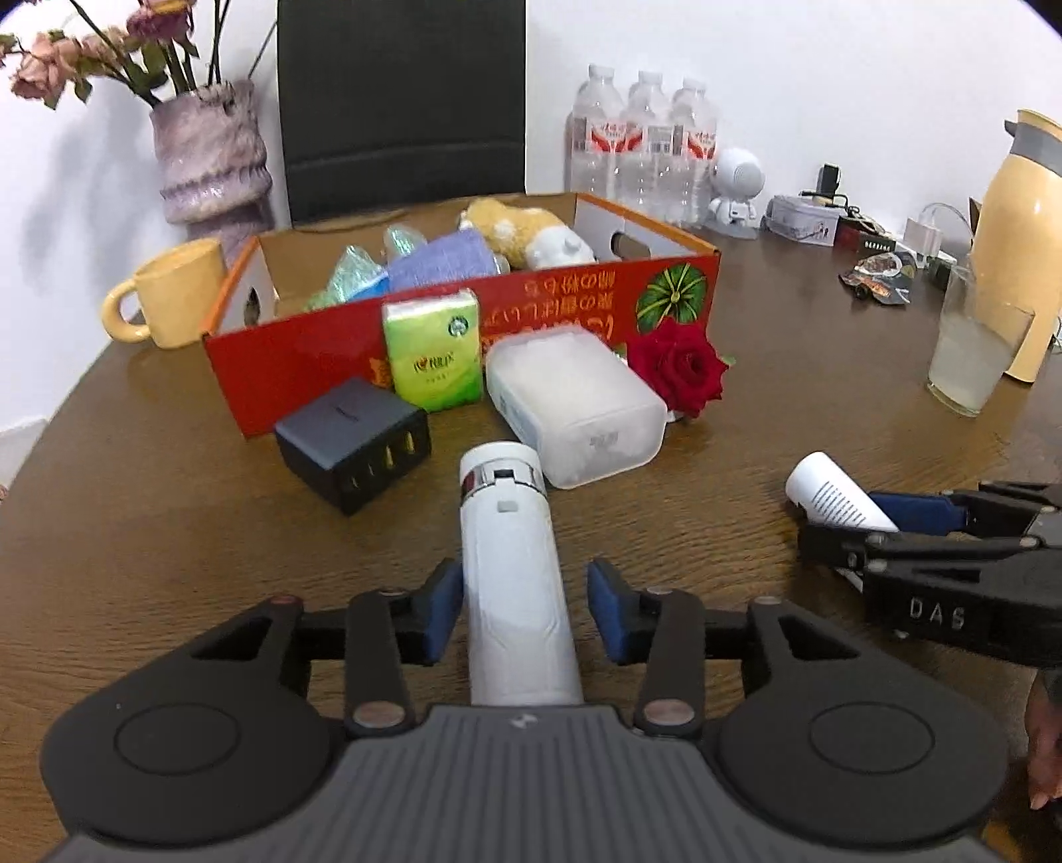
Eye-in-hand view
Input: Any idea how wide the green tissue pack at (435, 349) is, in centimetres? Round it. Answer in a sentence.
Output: The green tissue pack at (435, 349) has a width of 5 cm.
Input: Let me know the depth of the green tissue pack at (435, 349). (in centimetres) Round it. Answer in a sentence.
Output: Measured from the camera, the green tissue pack at (435, 349) is 25 cm away.
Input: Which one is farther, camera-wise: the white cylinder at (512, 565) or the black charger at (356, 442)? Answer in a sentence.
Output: Of the pair the white cylinder at (512, 565) and the black charger at (356, 442), the one farther out is the black charger.
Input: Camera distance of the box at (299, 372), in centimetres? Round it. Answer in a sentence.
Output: In camera coordinates, the box at (299, 372) has a depth of 25 cm.
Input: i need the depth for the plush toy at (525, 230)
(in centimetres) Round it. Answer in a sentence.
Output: The plush toy at (525, 230) appears at a camera distance of 41 cm.
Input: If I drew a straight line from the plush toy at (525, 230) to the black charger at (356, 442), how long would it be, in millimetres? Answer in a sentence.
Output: Taking depth into account, the plush toy at (525, 230) and the black charger at (356, 442) are 285 mm apart.
